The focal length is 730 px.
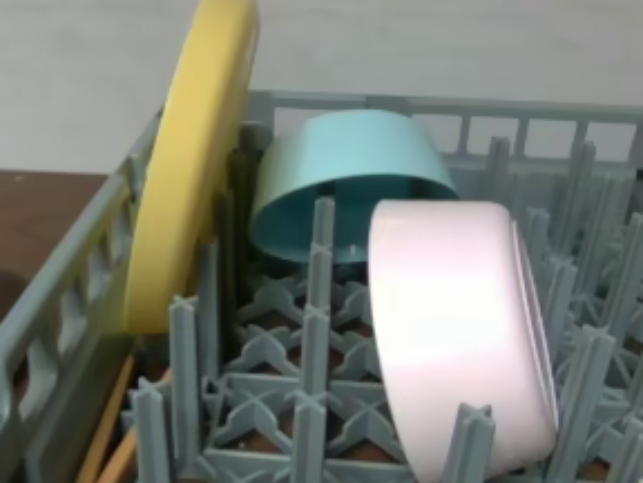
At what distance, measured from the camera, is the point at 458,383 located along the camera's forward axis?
0.242 meters

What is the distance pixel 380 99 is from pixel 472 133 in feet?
0.261

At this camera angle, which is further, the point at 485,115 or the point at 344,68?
the point at 344,68

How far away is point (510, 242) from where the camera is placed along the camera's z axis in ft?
0.875

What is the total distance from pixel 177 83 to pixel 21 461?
0.156 metres

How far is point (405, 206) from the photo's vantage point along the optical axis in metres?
0.295

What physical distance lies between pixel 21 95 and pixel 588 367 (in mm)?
490

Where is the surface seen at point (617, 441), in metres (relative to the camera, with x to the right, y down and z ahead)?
(0.133, 0.090, 0.334)

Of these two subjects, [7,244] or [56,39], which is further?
[56,39]

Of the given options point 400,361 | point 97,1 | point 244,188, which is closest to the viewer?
point 400,361

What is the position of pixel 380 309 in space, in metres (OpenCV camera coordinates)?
(0.019, 0.023, 0.245)

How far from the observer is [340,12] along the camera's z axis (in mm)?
557

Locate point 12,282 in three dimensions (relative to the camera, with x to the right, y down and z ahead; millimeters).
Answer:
(-198, 26, 446)

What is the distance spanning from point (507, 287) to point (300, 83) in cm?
36.4

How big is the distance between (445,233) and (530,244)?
25.1 centimetres

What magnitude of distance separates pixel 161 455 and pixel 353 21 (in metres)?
0.406

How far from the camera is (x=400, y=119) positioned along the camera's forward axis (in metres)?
0.388

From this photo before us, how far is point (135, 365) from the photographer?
1.176ft

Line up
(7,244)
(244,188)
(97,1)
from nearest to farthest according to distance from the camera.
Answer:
(244,188) < (7,244) < (97,1)

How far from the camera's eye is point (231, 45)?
301mm

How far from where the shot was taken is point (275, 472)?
0.306 metres

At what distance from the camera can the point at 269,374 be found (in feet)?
1.237

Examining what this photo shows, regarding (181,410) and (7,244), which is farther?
(7,244)
